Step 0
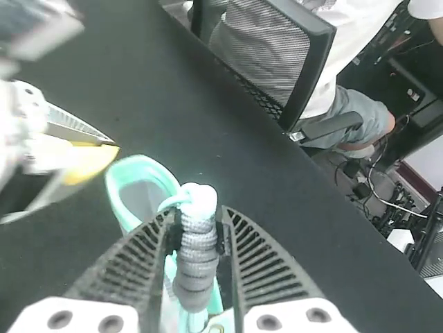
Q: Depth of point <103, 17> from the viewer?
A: 57.3 centimetres
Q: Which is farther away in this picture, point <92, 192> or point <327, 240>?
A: point <327, 240>
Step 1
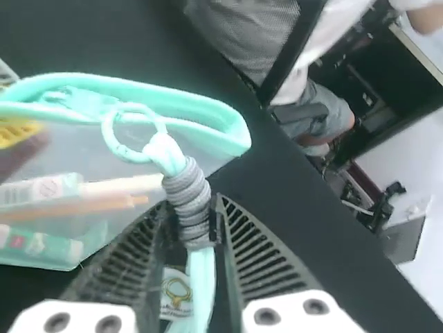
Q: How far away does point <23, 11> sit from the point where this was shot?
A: 39.6 centimetres
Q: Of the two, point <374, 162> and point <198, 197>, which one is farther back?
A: point <374, 162>
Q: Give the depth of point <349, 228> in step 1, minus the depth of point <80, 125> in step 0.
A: 24.4 centimetres
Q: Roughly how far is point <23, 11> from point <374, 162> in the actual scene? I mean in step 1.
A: 147.6 centimetres
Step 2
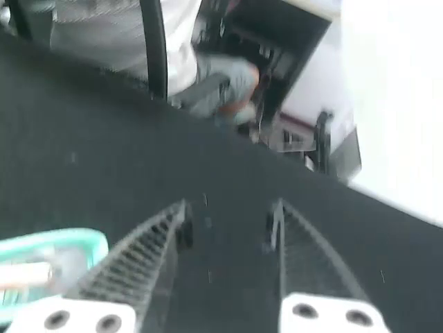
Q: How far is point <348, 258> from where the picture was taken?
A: 41.0 centimetres
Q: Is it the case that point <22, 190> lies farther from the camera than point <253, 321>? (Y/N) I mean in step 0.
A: Y
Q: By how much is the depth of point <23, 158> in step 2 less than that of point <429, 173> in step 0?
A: 104.4 centimetres
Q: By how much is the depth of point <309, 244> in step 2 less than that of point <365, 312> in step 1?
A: 30.4 centimetres
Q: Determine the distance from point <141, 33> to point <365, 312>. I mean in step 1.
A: 50.0 centimetres
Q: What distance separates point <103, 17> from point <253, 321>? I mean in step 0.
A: 61.8 centimetres
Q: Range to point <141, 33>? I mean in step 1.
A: 47.5 centimetres
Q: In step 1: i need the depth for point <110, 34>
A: 44.3 centimetres
